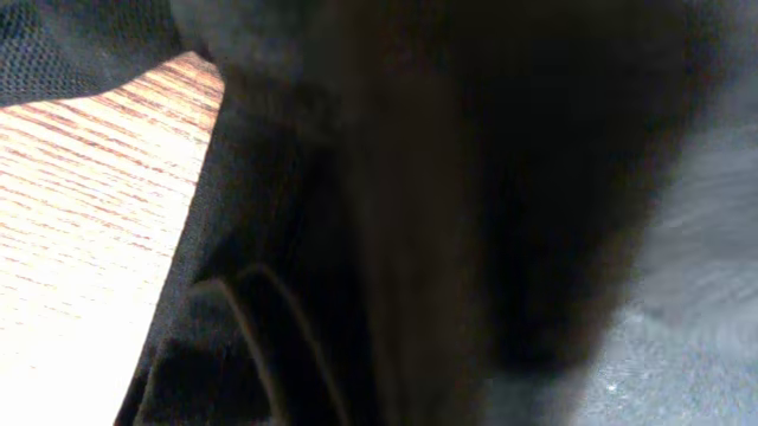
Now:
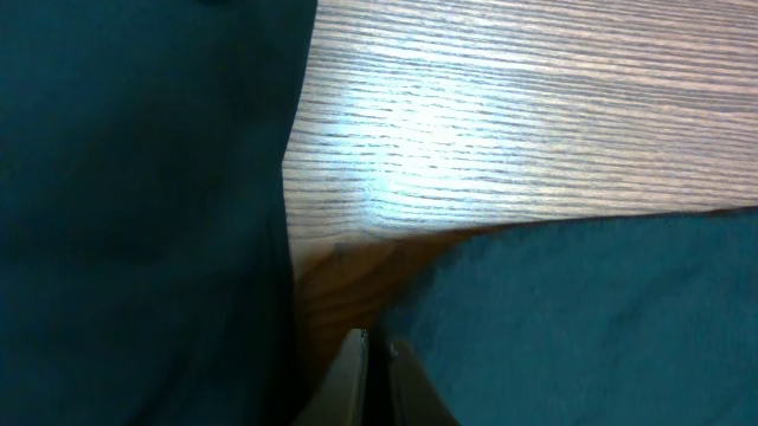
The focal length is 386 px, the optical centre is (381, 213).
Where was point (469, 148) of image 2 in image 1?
out of view
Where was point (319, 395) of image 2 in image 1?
on the gripper
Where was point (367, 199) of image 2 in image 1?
out of view
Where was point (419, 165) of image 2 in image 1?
out of view
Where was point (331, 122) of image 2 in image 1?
out of view
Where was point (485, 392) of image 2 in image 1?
out of view
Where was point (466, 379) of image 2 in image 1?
out of view
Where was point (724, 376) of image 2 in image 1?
out of view
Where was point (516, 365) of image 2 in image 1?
out of view
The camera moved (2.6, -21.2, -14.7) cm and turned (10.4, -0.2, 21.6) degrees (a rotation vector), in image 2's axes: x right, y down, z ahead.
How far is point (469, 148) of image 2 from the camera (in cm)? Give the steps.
Same point in image 1: out of view, so can't triangulate
Depth: about 19.2 cm
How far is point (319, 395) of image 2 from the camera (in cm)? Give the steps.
Same point in image 1: it moves with the camera, so can't triangulate
Depth: about 6.1 cm
